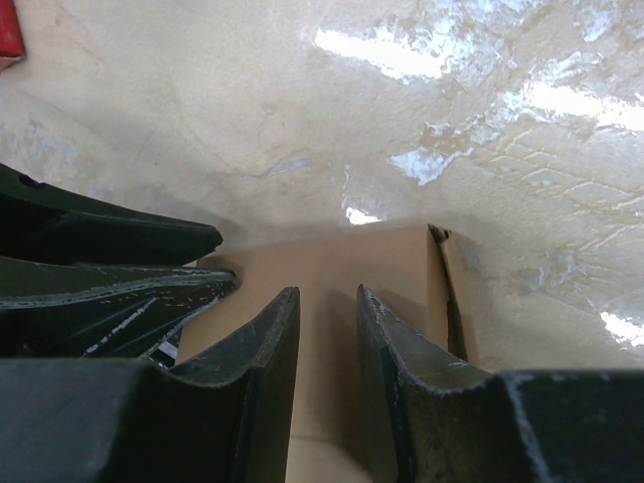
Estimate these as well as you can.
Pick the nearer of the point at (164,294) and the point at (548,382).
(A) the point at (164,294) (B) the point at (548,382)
(B) the point at (548,382)
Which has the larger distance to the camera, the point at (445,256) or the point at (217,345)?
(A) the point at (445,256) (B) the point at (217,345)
(A) the point at (445,256)
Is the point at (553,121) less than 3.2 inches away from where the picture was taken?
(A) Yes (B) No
(B) No
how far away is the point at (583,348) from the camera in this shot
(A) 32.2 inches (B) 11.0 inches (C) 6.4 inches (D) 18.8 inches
(C) 6.4 inches
